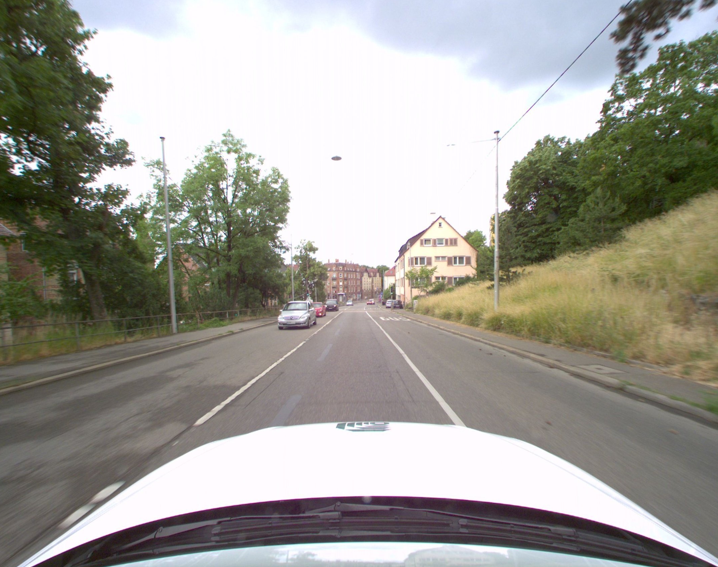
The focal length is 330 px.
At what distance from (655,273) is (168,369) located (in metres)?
15.2

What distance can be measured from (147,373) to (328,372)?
424 cm

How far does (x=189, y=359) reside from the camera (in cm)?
929

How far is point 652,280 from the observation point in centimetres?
1107

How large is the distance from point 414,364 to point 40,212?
1366 centimetres

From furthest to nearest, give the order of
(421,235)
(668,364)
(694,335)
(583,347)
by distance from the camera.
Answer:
(421,235), (583,347), (694,335), (668,364)

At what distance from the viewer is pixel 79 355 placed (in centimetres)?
947

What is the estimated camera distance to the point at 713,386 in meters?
5.11

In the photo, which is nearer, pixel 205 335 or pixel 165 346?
pixel 165 346

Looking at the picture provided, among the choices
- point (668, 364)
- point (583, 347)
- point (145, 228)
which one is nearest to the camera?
point (668, 364)

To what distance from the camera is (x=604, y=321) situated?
301 inches

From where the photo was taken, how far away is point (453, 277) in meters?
48.1

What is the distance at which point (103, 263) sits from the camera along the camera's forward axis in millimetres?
13177

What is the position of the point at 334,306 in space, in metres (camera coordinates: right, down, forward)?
(-3.62, 3.36, 47.52)

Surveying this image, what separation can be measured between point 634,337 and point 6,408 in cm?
1196

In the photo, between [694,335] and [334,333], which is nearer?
[694,335]

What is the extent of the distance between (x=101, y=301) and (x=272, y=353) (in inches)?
310

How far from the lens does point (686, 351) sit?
6.02 m

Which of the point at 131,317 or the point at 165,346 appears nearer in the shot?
the point at 165,346

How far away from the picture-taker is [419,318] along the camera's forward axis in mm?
24521

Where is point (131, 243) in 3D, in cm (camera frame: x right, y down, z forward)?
(-1069, -182, 1535)

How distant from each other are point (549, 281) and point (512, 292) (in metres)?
2.14

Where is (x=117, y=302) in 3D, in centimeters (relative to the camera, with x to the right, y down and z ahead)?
(-1127, 88, 1517)
